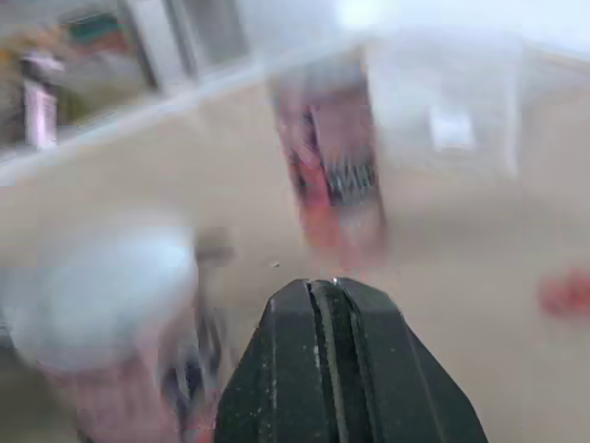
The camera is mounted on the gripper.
(1) Compare the depth of the surface at (220, 84) and the surface at (273, 372); which is closer to the camera?
Solution: The surface at (273, 372).
(2) nearer the camera? the surface at (450, 112) or the surface at (364, 212)
Solution: The surface at (364, 212).
(3) I need to know if the surface at (322, 362) is closer than 10cm to the camera.
Solution: Yes.
(4) Give me the difference in range between the surface at (370, 153) and the surface at (399, 356), the first being farther. Report lengths in cm.
Solution: 27.2cm.
(5) Distance, the surface at (273, 372) to the surface at (450, 112), in cm?
Solution: 55.1cm.
